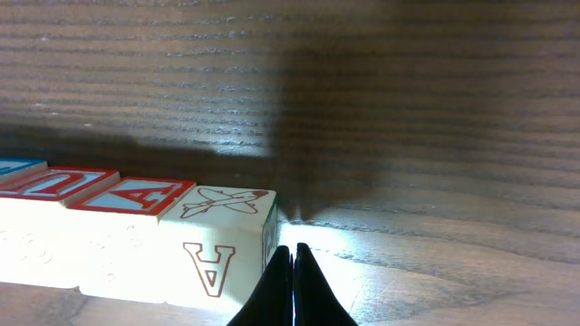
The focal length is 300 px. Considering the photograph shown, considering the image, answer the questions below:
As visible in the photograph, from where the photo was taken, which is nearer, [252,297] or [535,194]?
[252,297]

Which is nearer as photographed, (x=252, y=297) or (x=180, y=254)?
(x=252, y=297)

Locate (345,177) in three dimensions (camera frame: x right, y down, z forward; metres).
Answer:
(0.021, 0.005, 0.103)

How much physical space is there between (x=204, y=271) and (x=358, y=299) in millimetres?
66

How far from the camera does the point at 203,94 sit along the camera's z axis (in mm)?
101

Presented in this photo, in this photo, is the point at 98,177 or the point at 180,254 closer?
the point at 180,254

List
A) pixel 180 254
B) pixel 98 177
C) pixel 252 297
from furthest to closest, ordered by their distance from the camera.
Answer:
pixel 98 177
pixel 180 254
pixel 252 297

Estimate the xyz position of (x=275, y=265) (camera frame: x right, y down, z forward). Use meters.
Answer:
(-0.003, 0.027, 0.077)

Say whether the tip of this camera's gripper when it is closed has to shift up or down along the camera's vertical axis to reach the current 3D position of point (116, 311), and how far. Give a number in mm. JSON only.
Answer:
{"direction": "down", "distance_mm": 34}

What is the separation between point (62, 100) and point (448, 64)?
13.4 centimetres

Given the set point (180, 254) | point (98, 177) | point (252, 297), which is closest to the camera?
point (252, 297)

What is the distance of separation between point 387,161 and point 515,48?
0.163ft

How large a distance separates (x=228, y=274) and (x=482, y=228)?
0.088m

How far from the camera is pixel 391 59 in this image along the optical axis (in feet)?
0.300

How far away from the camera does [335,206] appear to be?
10.7 centimetres

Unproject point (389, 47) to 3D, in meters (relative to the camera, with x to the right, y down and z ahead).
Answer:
(0.032, -0.035, 0.091)

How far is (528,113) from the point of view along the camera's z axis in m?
0.091

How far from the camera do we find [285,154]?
104mm

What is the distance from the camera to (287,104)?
99mm

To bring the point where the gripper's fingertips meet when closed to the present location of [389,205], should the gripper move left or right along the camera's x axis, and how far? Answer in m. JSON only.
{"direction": "right", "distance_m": 0.037}

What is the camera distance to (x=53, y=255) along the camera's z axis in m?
0.089

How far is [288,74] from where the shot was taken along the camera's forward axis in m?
0.096

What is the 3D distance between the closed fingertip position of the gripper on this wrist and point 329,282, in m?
0.030

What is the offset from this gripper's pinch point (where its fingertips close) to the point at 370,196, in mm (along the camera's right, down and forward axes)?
(30, -22, 10)

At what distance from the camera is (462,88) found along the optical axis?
0.092 m

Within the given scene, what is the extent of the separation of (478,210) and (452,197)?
0.034 ft

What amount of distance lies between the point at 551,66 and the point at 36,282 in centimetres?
17.2
